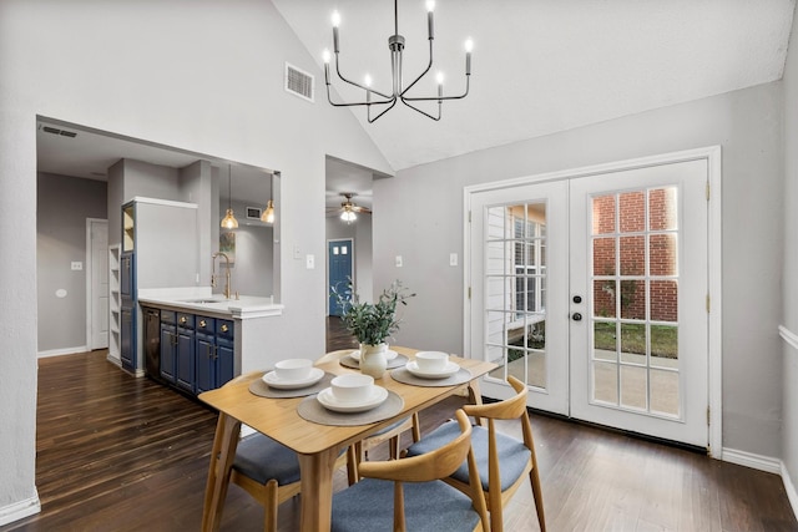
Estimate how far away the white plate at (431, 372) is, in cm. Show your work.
Edge pixels: (405, 367), (460, 368)
Physical size: about 26.0 cm
Size in pixels = sqrt((460 - 405)^2 + (368 - 367)^2) = 55 px
Focal length: about 380 px
Distance from the camera = focal length * physical size / size in pixels = 380 * 26.0 / 55 = 179.6 cm
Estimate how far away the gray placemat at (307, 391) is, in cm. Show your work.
Edge pixels: (249, 390), (330, 383)
Physical size: about 34.0 cm
Size in pixels = sqrt((330 - 249)^2 + (390 - 383)^2) = 81 px
Distance from the camera = focal length * physical size / size in pixels = 380 * 34.0 / 81 = 159.5 cm
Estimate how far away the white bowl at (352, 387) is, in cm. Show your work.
Edge pixels: (330, 387), (374, 385)
Physical size: about 16.0 cm
Size in pixels = sqrt((374 - 330)^2 + (387 - 385)^2) = 44 px
Distance from the camera = focal length * physical size / size in pixels = 380 * 16.0 / 44 = 138.2 cm
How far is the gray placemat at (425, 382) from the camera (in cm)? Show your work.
Edge pixels: (391, 377), (472, 378)
Physical size: about 37.4 cm
Size in pixels = sqrt((472 - 391)^2 + (378 - 377)^2) = 81 px
Distance from the camera = focal length * physical size / size in pixels = 380 * 37.4 / 81 = 175.5 cm
